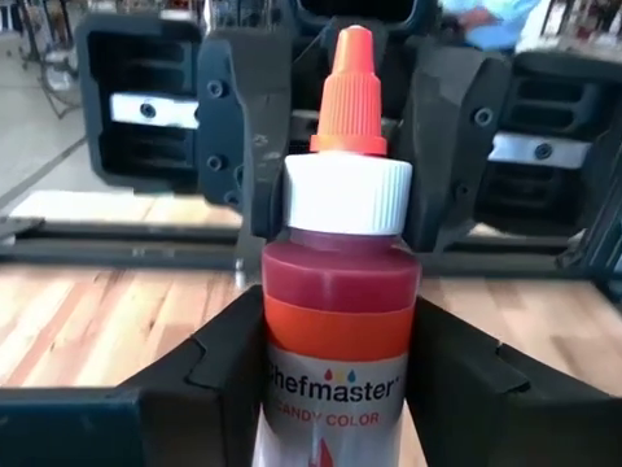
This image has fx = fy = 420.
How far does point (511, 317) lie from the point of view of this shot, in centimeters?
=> ~44.8 centimeters
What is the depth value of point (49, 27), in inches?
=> ~171.4 inches
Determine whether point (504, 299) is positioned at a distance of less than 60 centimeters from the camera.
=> yes
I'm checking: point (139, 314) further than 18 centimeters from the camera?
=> yes
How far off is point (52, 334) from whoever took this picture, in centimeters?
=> ~40.0 centimeters
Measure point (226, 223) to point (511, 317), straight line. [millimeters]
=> ~370 millimeters
